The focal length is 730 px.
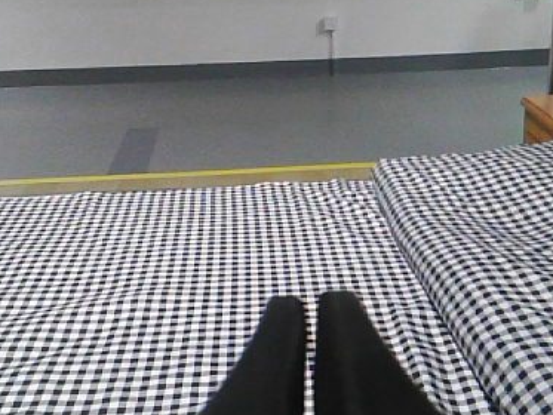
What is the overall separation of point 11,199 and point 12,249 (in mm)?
267

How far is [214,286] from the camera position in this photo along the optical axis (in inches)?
44.85

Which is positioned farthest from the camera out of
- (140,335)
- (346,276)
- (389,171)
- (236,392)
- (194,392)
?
(389,171)

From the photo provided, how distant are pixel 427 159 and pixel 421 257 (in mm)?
444

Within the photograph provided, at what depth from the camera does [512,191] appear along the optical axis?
1319 millimetres

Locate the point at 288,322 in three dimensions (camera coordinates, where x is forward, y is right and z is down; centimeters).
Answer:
(11.7, 0.2, 1.8)

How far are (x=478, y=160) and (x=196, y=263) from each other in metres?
0.624

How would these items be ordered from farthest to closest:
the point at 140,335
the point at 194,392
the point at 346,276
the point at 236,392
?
the point at 346,276, the point at 140,335, the point at 194,392, the point at 236,392

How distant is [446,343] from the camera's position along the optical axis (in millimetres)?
977

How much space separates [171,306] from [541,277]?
0.522 m

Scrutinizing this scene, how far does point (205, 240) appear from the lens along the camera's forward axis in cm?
130.7

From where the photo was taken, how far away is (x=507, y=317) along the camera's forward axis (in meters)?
0.886

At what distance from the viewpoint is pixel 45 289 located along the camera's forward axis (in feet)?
3.726

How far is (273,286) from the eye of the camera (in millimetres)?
1129

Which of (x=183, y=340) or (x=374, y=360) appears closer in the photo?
(x=374, y=360)

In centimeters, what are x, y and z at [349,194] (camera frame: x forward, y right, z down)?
(153.2, 15.2, -2.6)

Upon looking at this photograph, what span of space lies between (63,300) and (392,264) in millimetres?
512

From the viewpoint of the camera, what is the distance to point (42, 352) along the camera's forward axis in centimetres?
97.7

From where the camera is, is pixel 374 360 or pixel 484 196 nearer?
pixel 374 360

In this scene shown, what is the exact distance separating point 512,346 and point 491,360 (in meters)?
0.033

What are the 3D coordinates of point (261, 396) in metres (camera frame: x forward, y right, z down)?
(0.095, -0.002, 0.024)

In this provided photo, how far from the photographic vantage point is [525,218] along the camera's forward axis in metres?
1.209

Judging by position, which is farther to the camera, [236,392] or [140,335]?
[140,335]
